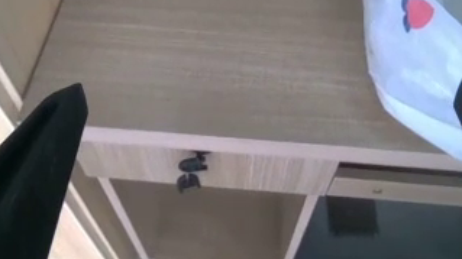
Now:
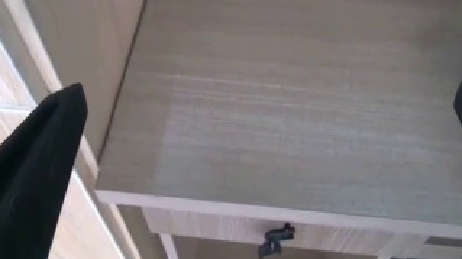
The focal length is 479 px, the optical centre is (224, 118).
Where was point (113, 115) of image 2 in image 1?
[40, 58]
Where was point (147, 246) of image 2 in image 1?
[90, 195]
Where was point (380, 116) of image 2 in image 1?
[286, 55]
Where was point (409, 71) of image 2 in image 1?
[318, 17]
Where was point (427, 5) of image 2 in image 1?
out of view
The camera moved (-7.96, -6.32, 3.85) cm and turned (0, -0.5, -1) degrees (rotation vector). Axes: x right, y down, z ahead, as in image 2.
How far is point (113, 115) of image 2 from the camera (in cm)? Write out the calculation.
Same point in image 1: (40, 58)
Lens distortion: small
Without the rotation = (40, 58) rotated by (0, 0.5, 1) degrees = (46, 55)
Disparity in x = 46 − 113 = -67 px
Pixels from centre = 46 − 224 = -178 px
Depth = (focal length × move right − pixels from centre × move ahead) / disparity = (479 × (-7.96) − (-178) × 3.85) / (-67) = (-3812.84 − (-685.3)) / (-67) = -3127.54 / (-67) = 46.7 cm
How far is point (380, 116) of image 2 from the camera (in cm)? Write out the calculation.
Same point in image 1: (286, 55)
Lens distortion: small
Without the rotation = (286, 55) rotated by (0, 0.5, 1) degrees = (291, 56)
Disparity in x = 291 − 380 = -89 px
Pixels from centre = 291 − 224 = 67 px
Depth = (focal length × move right − pixels from centre × move ahead) / disparity = (479 × (-7.96) − 67 × 3.85) / (-89) = (-3812.84 − 257.95) / (-89) = -4070.79 / (-89) = 45.7 cm
